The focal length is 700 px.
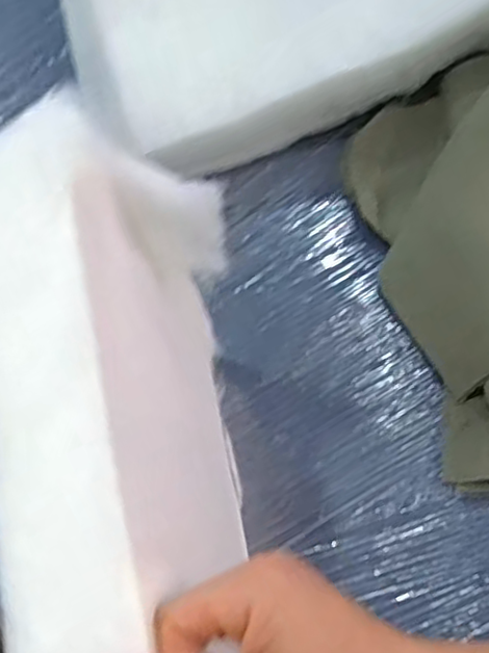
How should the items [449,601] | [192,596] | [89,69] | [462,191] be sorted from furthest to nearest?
[89,69] > [462,191] > [449,601] > [192,596]

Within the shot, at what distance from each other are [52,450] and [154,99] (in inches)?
24.21

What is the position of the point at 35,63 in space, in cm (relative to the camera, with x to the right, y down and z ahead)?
(-25.3, -31.5, 95.1)

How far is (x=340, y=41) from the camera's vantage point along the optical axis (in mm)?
796

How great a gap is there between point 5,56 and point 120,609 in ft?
2.78

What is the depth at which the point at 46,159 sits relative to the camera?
35.9cm

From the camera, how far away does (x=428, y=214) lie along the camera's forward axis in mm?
796

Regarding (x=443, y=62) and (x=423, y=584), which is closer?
(x=423, y=584)

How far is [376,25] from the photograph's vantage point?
2.617 ft

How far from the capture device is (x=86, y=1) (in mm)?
915

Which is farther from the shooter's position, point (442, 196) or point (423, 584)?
point (442, 196)

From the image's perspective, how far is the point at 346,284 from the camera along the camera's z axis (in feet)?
2.69

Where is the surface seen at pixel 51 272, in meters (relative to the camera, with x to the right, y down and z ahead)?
(-0.087, -0.022, 0.337)

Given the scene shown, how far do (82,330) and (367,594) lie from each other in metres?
0.50

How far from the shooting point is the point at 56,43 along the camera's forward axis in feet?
3.14

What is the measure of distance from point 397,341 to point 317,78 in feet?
0.98

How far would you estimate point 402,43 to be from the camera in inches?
31.74

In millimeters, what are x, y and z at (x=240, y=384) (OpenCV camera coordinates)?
(-2, 68, 787)

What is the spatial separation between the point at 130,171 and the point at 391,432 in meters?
0.44

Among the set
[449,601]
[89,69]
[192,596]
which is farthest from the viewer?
[89,69]

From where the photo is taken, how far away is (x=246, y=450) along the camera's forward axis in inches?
29.94

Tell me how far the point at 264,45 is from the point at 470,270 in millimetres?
329

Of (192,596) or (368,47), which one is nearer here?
(192,596)
